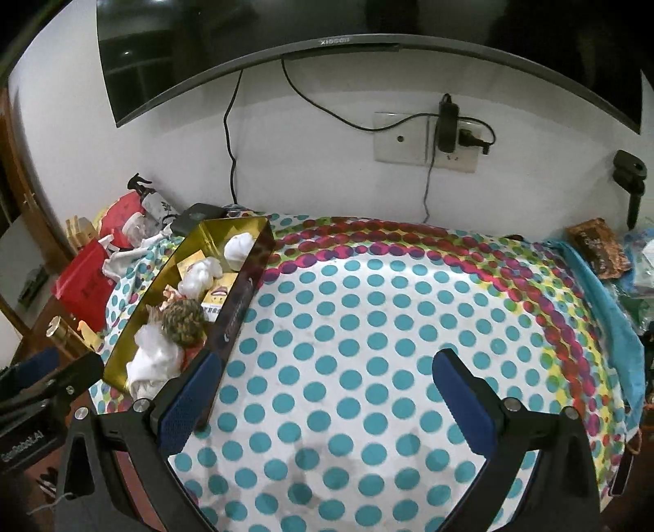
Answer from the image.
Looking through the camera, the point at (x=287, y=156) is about 41.7 cm away.
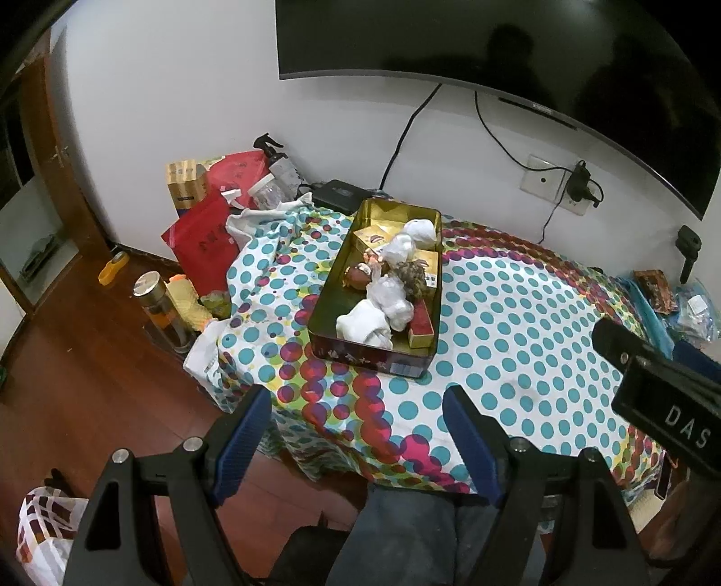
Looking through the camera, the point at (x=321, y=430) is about 31.2 cm away.
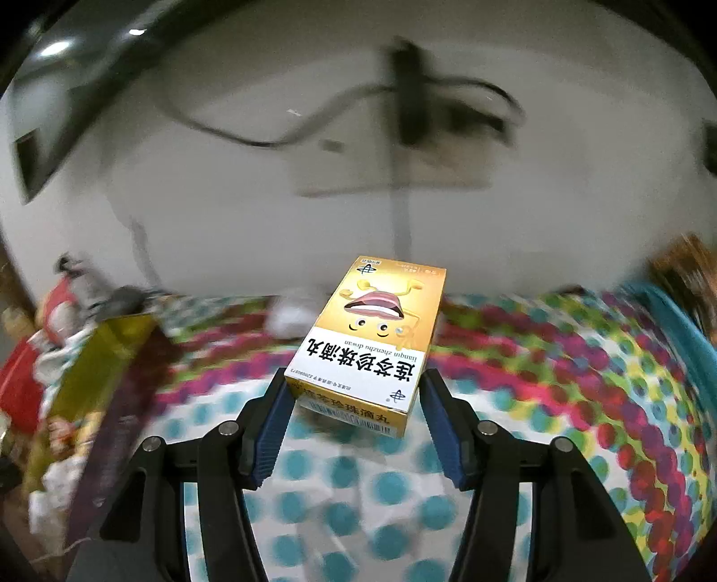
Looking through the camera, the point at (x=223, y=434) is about 7.2 cm away.
